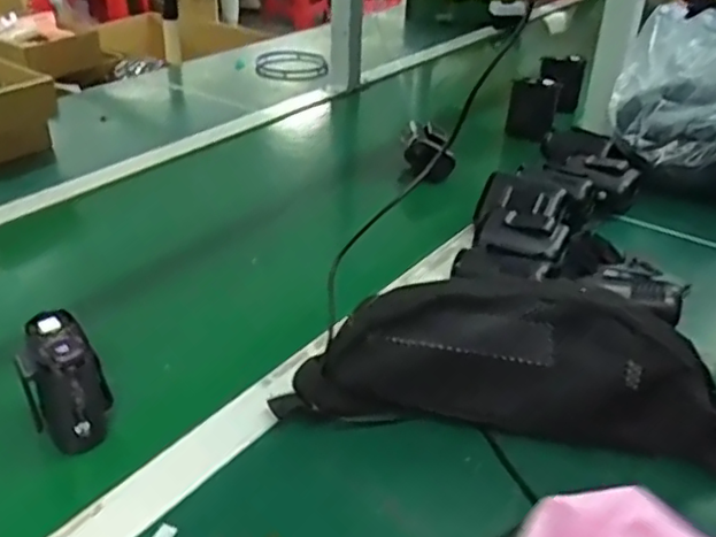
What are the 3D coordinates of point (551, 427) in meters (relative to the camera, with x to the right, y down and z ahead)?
(0.139, 0.115, 0.530)

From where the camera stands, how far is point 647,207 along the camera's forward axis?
0.853 meters

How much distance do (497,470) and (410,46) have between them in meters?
1.392

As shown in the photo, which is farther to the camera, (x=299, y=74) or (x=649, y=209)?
(x=299, y=74)

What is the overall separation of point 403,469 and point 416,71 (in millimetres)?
1348

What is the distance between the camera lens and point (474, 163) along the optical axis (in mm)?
1198

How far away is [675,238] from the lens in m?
0.830

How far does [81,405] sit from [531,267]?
0.385m

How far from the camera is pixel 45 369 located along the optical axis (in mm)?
465

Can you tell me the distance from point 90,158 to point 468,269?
106.8 centimetres

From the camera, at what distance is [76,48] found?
1.289 m

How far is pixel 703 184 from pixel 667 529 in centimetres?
62.6

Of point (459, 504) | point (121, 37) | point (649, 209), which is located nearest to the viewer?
point (459, 504)

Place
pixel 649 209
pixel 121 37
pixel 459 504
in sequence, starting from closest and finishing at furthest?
pixel 459 504 < pixel 649 209 < pixel 121 37

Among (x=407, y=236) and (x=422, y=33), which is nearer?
(x=407, y=236)

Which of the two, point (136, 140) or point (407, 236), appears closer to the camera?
point (407, 236)

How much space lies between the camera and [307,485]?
48.5 centimetres

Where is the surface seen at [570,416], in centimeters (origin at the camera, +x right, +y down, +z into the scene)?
(15.2, 10.6, 52.5)

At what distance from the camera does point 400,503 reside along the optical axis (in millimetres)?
484

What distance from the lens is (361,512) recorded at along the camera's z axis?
47.7 centimetres

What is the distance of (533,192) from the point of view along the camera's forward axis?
776mm

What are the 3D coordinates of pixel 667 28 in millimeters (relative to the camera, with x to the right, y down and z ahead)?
(395, -308, 944)

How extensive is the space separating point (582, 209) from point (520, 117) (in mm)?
273
